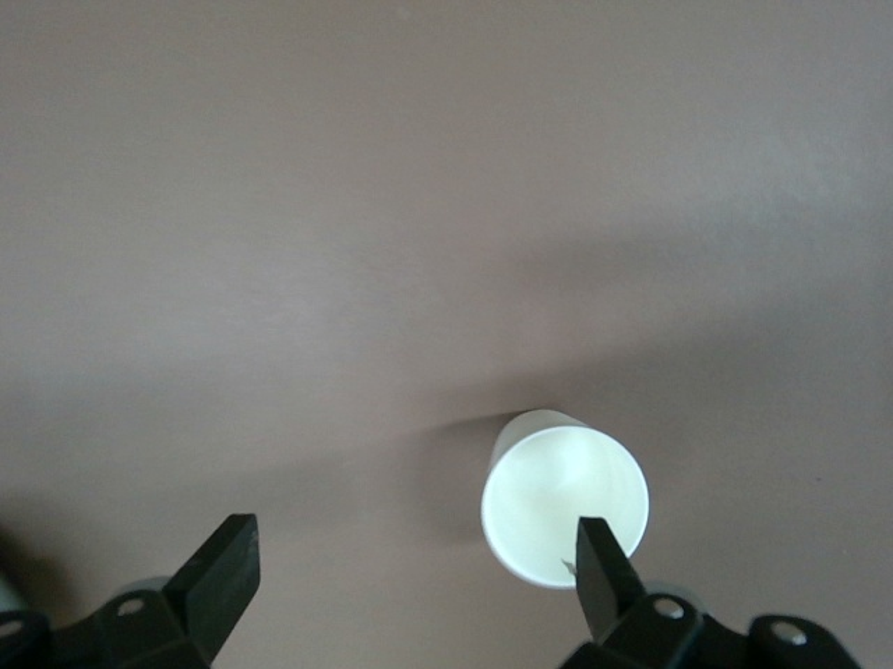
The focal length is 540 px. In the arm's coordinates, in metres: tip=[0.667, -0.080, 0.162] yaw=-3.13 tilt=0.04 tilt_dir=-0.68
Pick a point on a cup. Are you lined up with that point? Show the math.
Cup: pixel (565, 506)
Where the gripper would land: (442, 425)
Error right in the picture ≈ 0.073 m
Error up in the picture ≈ -0.047 m
Picture right, in the arm's axes = (cos(yaw), sin(yaw)) = (cos(-3.13), sin(-3.13)) = (-1.000, -0.012)
Picture up, in the arm's axes = (-sin(yaw), cos(yaw)) = (0.012, -1.000)
Move = error right * picture right + error up * picture up = 0.073 * (-1.000, -0.012) + (-0.047) * (0.012, -1.000) = (-0.074, 0.046) m
New position = tip + move = (0.667, -0.080) + (-0.074, 0.046) = (0.593, -0.034) m
Length of the move = sqrt((-0.074)^2 + 0.046^2) = 0.087 m
Lined up (within 0.02 m)? 0.087 >= 0.02, so no
